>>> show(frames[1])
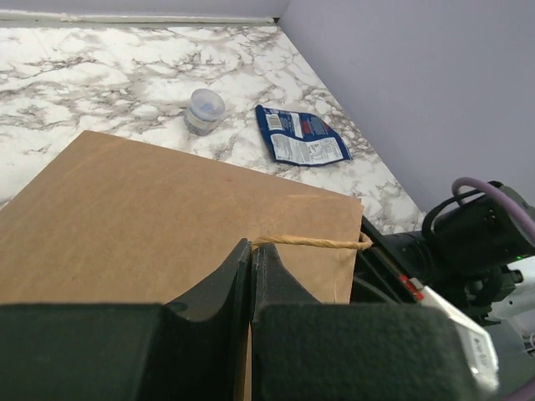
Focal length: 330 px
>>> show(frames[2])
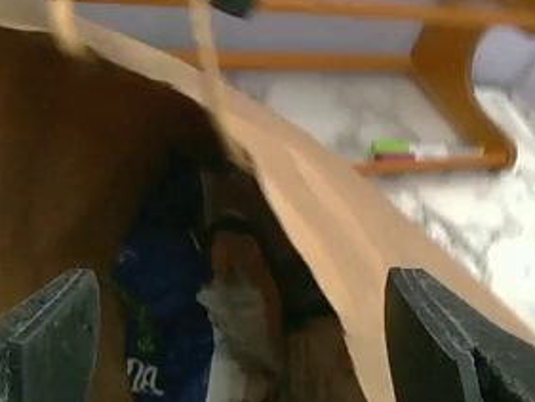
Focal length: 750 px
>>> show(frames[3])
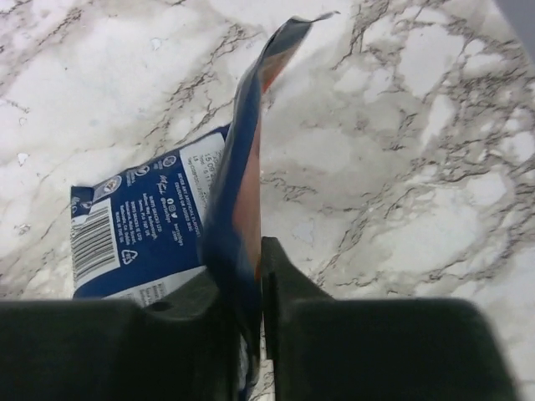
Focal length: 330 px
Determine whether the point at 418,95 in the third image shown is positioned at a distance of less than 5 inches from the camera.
no
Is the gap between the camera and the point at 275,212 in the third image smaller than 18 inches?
yes
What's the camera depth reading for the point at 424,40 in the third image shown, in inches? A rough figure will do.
9 inches
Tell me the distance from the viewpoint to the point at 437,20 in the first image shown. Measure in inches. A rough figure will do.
26 inches
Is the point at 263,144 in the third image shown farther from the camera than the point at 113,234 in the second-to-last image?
no
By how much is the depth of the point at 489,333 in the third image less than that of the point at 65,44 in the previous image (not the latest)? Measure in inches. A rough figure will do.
7 inches
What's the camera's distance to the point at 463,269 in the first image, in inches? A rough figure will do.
11 inches
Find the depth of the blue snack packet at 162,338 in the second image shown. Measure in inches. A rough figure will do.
15 inches
